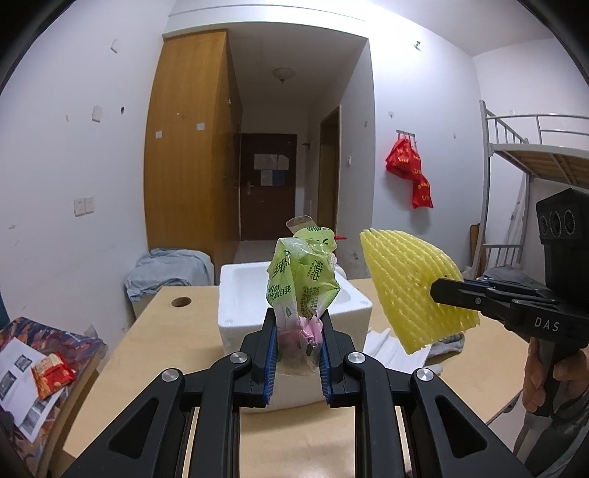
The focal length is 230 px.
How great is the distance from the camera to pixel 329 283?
0.394 feet

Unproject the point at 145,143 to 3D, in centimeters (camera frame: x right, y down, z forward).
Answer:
(-120.7, -90.1, 136.1)

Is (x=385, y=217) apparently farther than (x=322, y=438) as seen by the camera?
Yes

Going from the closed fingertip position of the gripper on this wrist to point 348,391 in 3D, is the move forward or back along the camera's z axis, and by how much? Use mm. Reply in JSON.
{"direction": "back", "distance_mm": 63}

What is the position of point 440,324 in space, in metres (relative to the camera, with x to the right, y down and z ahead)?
(0.113, 0.054, 0.147)

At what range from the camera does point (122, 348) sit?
336 millimetres

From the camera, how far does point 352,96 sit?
1849 mm

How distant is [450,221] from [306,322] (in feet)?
7.888

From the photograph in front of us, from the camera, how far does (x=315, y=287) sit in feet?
0.385

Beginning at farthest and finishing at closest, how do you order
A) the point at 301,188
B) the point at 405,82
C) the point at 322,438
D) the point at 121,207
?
the point at 301,188, the point at 405,82, the point at 121,207, the point at 322,438

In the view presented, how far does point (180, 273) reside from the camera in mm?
1324

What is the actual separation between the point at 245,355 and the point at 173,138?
1875 mm

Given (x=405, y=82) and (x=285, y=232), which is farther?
(x=285, y=232)

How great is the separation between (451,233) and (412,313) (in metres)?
2.361

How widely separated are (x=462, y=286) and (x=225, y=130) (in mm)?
2437

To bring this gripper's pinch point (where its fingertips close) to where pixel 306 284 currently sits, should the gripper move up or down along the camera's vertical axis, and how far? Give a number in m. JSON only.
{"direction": "up", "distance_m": 0.020}

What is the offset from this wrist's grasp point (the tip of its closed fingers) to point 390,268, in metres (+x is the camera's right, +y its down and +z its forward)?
(0.073, -0.025, 0.035)

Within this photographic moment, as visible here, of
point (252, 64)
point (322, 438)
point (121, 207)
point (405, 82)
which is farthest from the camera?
point (252, 64)

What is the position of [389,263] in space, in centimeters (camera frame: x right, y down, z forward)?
(7.3, 0.6, 16.7)

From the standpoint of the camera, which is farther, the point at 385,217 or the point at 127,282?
the point at 385,217

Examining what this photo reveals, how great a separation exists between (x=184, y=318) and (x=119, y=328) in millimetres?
1100

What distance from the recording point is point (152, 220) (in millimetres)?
1565

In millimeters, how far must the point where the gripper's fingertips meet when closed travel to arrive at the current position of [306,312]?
23

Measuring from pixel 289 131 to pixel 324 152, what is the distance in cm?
136.0

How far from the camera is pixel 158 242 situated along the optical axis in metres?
1.628

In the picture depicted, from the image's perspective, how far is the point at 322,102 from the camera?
278.2 centimetres

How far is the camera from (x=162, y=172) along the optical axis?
57.75 inches
